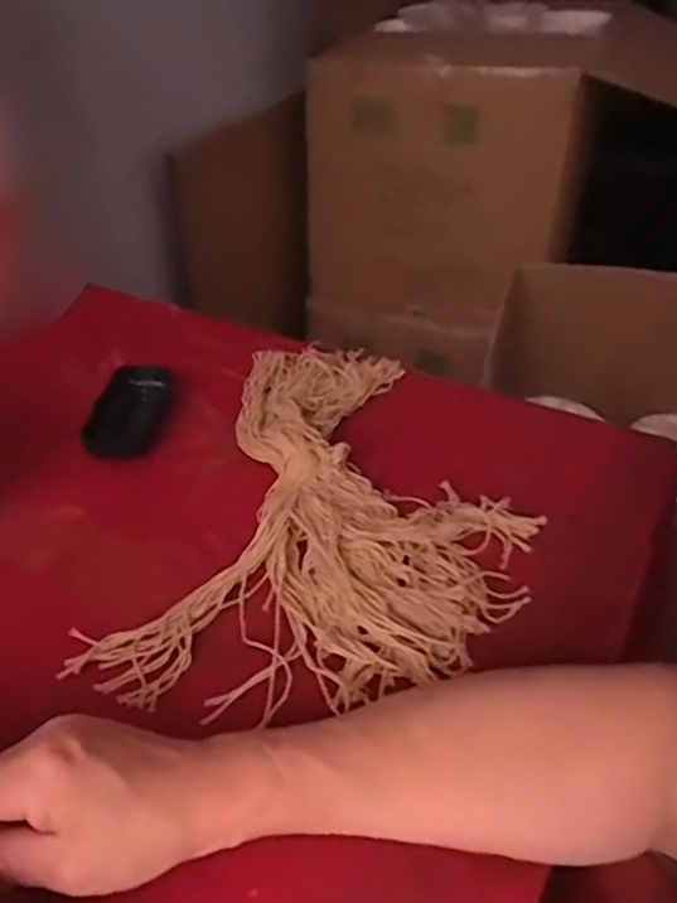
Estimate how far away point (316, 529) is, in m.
0.50
